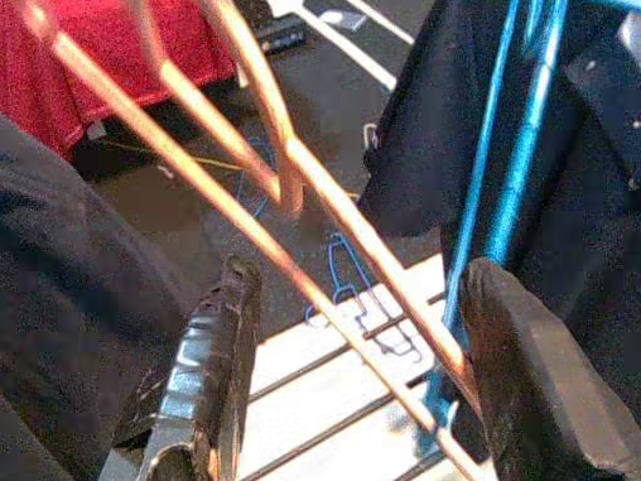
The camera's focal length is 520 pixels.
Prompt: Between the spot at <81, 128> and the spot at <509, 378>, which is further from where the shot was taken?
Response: spot at <81, 128>

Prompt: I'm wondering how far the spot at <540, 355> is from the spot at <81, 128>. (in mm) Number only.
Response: 1044

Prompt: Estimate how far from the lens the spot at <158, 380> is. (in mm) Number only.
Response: 71

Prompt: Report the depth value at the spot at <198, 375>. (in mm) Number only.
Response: 71

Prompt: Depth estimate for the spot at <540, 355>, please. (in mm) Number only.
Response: 73

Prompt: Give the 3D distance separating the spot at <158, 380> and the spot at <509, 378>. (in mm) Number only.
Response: 53

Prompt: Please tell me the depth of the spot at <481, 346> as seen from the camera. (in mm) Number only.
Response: 92

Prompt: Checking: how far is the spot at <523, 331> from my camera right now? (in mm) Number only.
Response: 77

